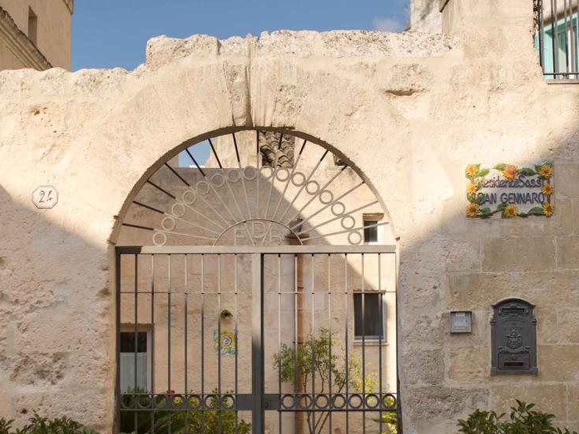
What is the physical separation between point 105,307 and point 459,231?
7.43 feet

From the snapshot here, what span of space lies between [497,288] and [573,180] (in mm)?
843

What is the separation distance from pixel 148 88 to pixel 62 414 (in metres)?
2.12

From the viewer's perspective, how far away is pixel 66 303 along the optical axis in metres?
5.34

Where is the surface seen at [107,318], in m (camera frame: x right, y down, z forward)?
(-1.14, 0.64, 5.31)

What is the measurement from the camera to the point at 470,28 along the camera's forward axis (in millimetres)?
5513

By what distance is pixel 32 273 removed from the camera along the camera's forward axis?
537 cm

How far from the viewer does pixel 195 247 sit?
18.6 feet

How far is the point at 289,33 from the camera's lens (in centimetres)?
558

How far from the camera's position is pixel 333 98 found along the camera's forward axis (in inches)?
215

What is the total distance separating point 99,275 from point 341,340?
5.53 metres

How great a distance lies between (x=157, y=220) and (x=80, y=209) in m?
5.02

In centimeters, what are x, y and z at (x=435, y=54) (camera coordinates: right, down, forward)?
(93, -104, 554)

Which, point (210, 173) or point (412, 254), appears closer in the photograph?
point (412, 254)

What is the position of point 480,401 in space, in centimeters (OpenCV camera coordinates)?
(117, 114, 524)

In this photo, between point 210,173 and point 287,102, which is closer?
point 287,102

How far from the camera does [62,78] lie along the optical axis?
5552 millimetres

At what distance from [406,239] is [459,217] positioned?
0.36m

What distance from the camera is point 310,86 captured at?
18.0 ft

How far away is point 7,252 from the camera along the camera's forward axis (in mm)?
5397

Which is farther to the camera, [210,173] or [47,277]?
[210,173]
